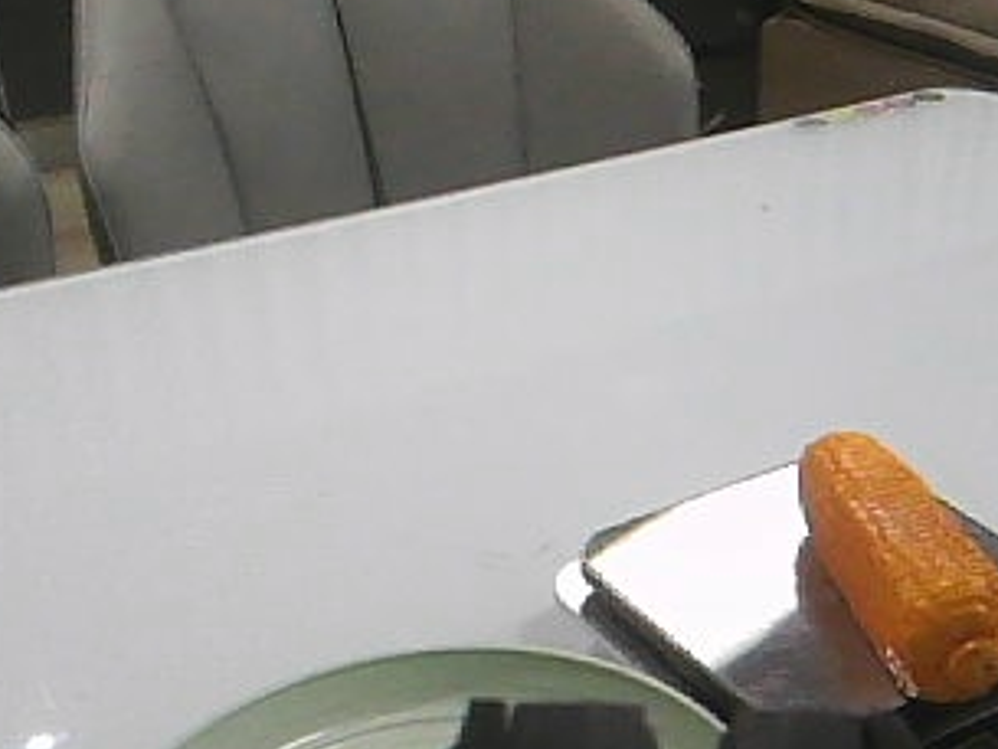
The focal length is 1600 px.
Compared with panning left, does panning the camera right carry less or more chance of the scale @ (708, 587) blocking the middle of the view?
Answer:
more
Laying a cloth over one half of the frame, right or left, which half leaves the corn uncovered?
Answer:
left
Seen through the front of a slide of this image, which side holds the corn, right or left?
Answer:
right
